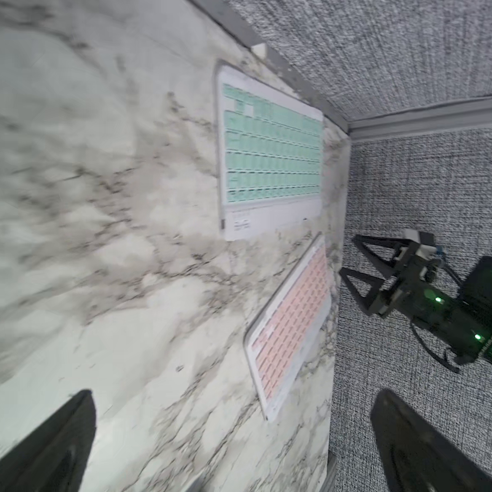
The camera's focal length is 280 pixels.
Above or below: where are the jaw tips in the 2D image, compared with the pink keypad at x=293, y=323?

below

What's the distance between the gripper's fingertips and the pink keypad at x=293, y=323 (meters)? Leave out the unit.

0.344

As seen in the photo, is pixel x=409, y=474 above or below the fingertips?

below

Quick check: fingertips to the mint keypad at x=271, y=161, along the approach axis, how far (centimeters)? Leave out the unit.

26.9

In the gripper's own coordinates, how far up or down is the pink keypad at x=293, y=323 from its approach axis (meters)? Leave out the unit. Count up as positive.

-0.200

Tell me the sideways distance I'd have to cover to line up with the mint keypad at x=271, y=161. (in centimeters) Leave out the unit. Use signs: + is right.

4.8

